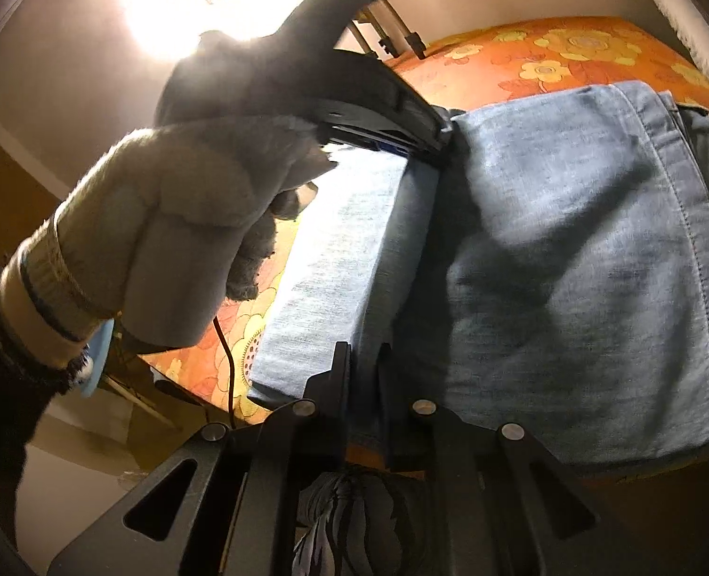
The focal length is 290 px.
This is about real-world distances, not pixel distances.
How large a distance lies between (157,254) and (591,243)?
0.197m

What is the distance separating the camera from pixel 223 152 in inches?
3.24

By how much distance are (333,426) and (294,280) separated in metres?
0.155

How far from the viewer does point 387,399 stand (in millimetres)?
86

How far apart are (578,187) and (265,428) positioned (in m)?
0.177

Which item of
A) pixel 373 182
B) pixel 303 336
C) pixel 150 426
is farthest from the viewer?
pixel 150 426

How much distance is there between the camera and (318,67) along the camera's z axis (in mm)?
79

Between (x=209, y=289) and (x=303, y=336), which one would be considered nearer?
(x=209, y=289)

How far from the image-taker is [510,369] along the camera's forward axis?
120mm

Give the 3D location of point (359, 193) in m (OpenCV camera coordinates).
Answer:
(0.004, -0.076, 0.226)

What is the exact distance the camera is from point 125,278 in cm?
10.1

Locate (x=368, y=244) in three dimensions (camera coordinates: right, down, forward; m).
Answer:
(0.010, -0.029, 0.195)

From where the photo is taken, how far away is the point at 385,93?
0.091 m

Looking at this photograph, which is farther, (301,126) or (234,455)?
(301,126)

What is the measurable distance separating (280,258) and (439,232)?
17.8 cm

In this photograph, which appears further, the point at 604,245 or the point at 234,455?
the point at 604,245

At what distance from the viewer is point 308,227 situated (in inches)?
9.61

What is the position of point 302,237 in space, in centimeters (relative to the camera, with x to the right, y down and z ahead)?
(-4.4, -4.2, 24.2)

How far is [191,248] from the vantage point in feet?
0.338

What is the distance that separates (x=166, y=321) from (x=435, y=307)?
13.5 centimetres

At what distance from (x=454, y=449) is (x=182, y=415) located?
1.335 m

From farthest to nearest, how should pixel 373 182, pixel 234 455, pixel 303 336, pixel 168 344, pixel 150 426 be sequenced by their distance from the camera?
pixel 150 426 > pixel 373 182 > pixel 303 336 > pixel 168 344 > pixel 234 455

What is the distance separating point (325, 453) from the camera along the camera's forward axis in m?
0.068
